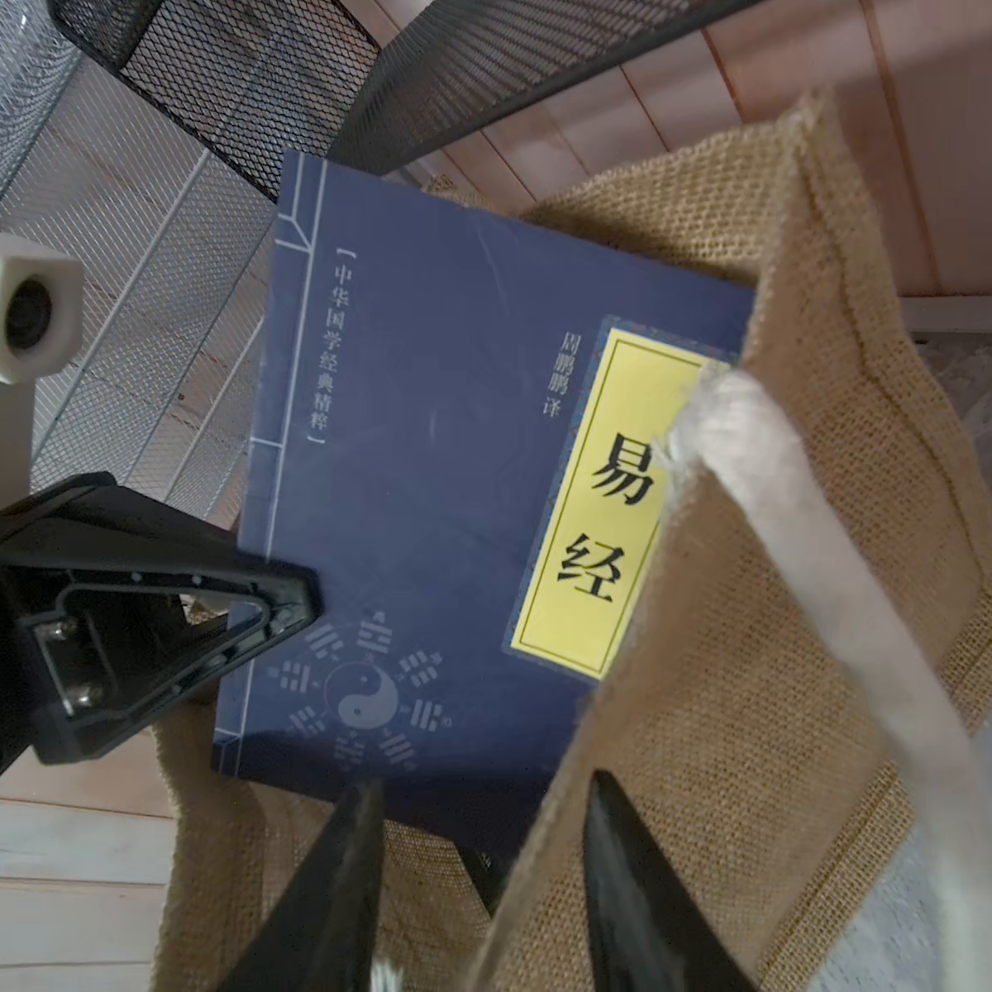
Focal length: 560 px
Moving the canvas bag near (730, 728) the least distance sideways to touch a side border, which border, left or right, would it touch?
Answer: right
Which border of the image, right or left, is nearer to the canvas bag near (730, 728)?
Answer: right
